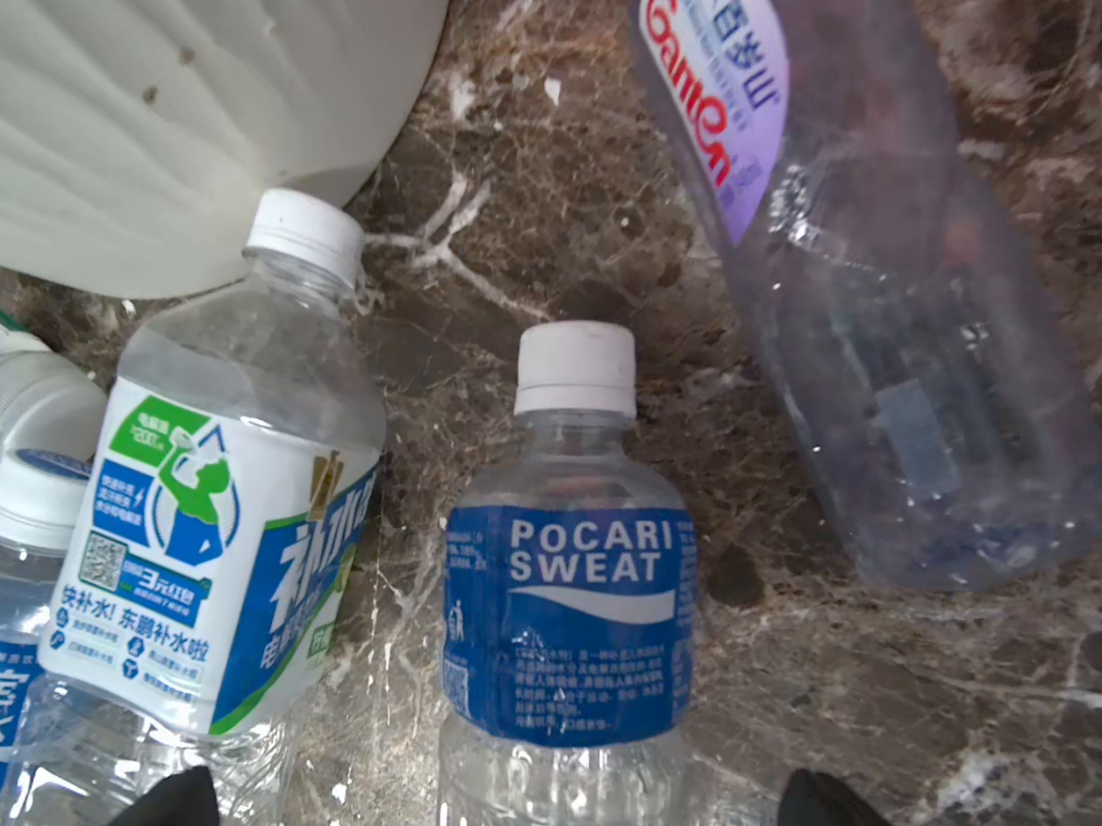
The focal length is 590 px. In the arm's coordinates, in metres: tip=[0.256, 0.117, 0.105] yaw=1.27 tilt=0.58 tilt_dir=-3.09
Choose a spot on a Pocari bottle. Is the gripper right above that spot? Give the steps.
Pocari bottle: pixel (573, 551)
Going straight down, the gripper lands at: (519, 734)
Gap right in the picture ≈ 0.012 m
Gap up in the picture ≈ 0.036 m
Picture right, in the arm's axes = (cos(yaw), sin(yaw)) = (cos(1.27), sin(1.27)) = (0.296, 0.955)
Picture up, in the arm's axes = (-sin(yaw), cos(yaw)) = (-0.955, 0.296)
Move = gap right * picture right + gap up * picture up = 0.012 * (0.296, 0.955) + 0.036 * (-0.955, 0.296) = (-0.031, 0.022) m
Goal = tip + move = (0.256, 0.117) + (-0.031, 0.022) = (0.225, 0.139) m
Length of the move = sqrt((-0.031)^2 + 0.022^2) = 0.038 m
Lined up (within 0.02 m)? 0.038 >= 0.02, so no
